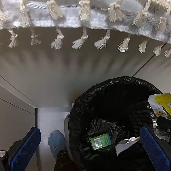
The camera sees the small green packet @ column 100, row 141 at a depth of 0.417 m.
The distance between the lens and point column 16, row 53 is 0.212 m.
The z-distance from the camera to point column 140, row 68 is 0.305 m.
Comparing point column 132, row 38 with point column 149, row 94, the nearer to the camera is point column 132, row 38.
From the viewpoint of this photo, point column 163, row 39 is 0.144 m away.
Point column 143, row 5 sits 0.100 m from the camera.
